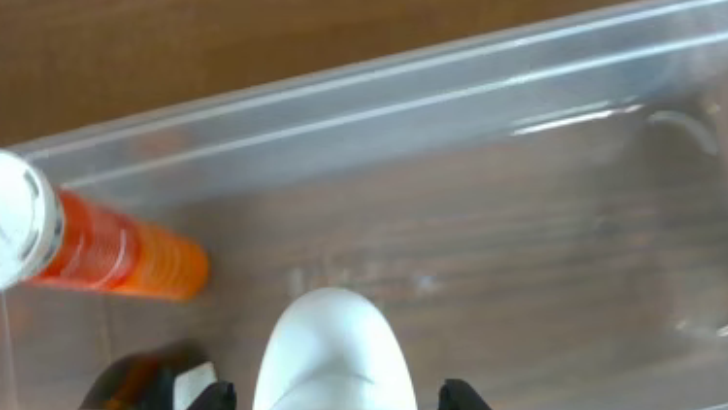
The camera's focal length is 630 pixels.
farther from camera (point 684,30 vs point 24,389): Point 24,389
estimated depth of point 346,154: 27.7cm
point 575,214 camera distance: 28.5cm
